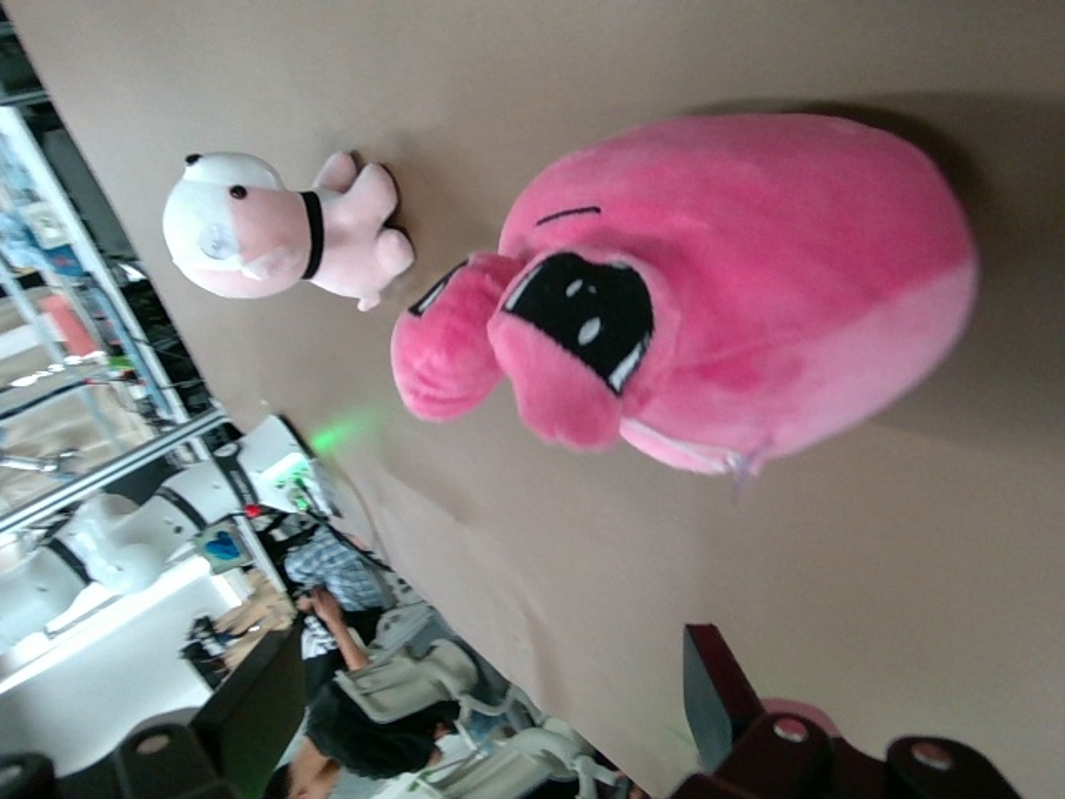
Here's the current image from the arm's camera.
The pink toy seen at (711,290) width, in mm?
131 millimetres

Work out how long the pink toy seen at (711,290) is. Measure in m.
0.190 metres

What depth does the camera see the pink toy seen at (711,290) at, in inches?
7.3 inches

